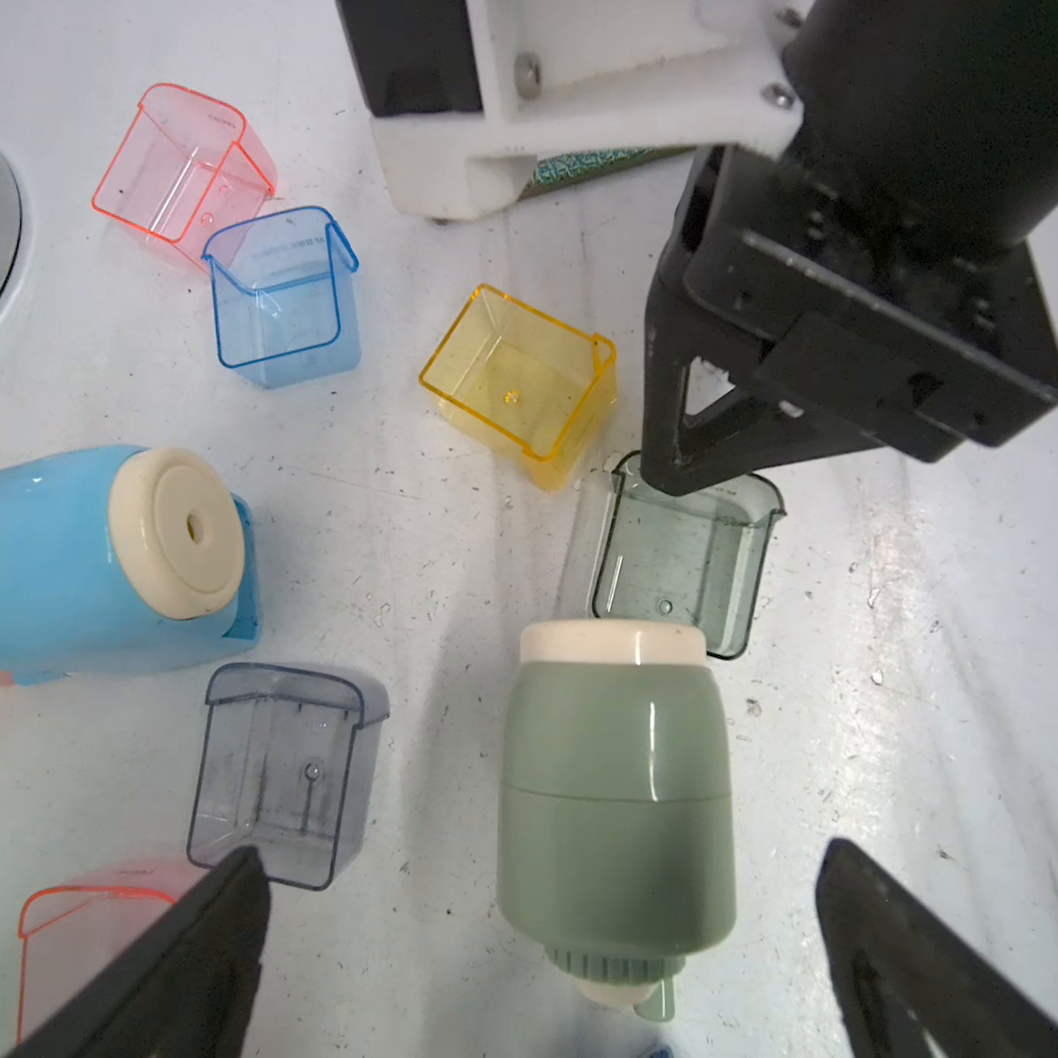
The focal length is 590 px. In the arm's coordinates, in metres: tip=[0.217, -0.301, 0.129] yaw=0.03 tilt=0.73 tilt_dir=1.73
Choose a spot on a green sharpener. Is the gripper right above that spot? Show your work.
Green sharpener: pixel (618, 796)
Where the gripper would land: (537, 823)
Gap right in the picture: about 0.017 m
Gap up in the picture: about 0.005 m
Picture right, in the arm's axes = (cos(yaw), sin(yaw)) = (cos(0.03), sin(0.03)) = (1.000, 0.030)
Picture up, in the arm's axes = (-sin(yaw), cos(yaw)) = (-0.030, 1.000)
Move = gap right * picture right + gap up * picture up = 0.017 * (1.000, 0.030) + 0.005 * (-0.030, 1.000) = (0.017, 0.006) m
Target = tip + move = (0.217, -0.301) + (0.017, 0.006) = (0.234, -0.295) m
Distance to move = sqrt(0.017^2 + 0.006^2) = 0.018 m
Lined up (within 0.02 m)? 0.018 < 0.02, so yes
